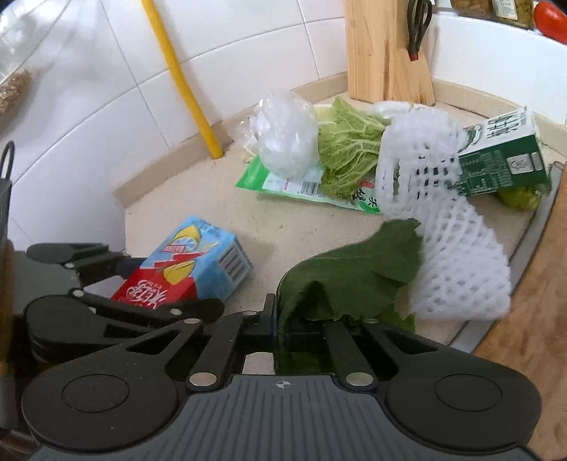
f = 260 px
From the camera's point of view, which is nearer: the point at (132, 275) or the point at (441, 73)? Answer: the point at (132, 275)
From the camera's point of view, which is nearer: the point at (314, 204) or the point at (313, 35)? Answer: the point at (314, 204)
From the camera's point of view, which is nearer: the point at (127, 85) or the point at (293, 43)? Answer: the point at (127, 85)
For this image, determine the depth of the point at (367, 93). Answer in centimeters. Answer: about 40.7 centimeters
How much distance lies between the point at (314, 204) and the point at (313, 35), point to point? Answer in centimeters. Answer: about 39.5 centimeters
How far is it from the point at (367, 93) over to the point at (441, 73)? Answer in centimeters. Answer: about 15.0 centimeters
